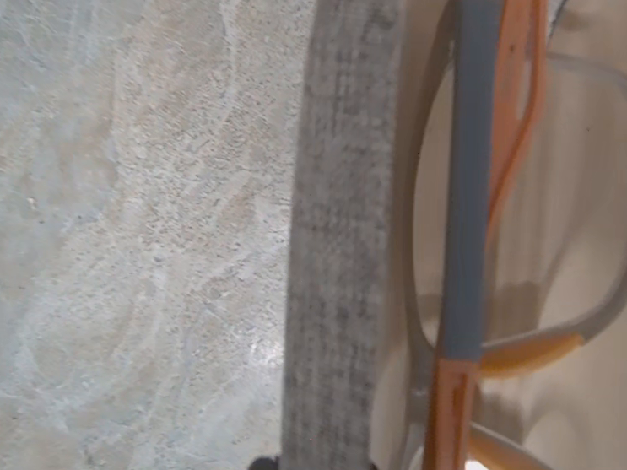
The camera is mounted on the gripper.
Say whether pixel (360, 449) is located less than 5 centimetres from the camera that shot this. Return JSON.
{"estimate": false}
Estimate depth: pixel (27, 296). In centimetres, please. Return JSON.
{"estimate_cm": 25.8}
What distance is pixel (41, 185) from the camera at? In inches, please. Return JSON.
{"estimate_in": 9.4}
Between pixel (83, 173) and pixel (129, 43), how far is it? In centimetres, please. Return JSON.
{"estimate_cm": 5.5}
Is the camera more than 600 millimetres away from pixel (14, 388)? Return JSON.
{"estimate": false}
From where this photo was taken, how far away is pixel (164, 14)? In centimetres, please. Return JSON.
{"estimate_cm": 20.7}
